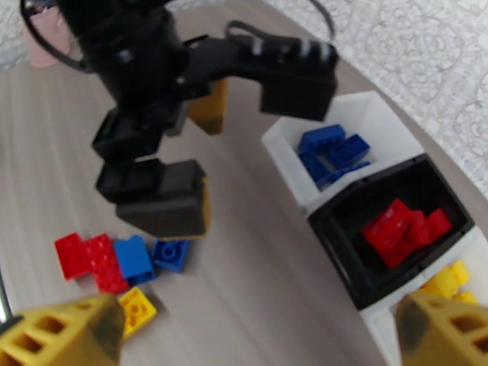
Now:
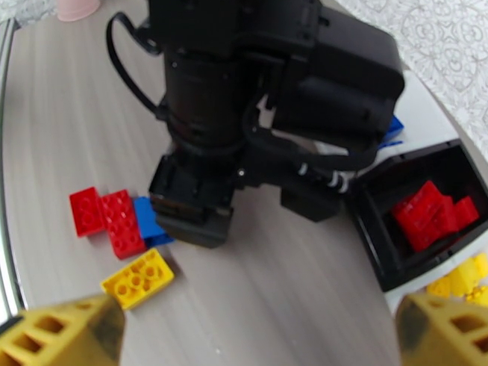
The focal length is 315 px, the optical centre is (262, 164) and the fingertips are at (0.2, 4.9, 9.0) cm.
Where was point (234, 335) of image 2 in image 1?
[218, 361]
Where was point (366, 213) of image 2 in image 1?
[334, 238]
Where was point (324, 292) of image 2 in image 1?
[301, 315]
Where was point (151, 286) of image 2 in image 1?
[136, 321]
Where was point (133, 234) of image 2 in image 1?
[115, 275]
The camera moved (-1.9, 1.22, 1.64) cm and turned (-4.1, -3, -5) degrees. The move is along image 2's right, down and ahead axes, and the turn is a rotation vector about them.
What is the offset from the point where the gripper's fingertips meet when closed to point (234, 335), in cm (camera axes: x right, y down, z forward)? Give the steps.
In image 1: (218, 361)
Lens distortion: too large to triangulate
Depth ≈ 25.3 cm
Right of the camera ≈ -2.6 cm
Down from the camera ≈ 15.6 cm
Offset = (right, down, depth) − fingertips = (-2.6, 15.6, 25.3) − (0.2, 4.9, 9.0) = (-2.8, 10.7, 16.3) cm
Between the fingers? no
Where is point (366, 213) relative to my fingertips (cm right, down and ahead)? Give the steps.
In image 1: (334, 238)
Lens distortion: too large to triangulate
Depth ≈ 30.3 cm
Right of the camera ≈ 10.5 cm
Down from the camera ≈ 5.0 cm
Offset = (right, down, depth) − fingertips = (10.5, 5.0, 30.3) − (0.2, 4.9, 9.0) = (10.3, 0.1, 21.3) cm
Between the fingers? no
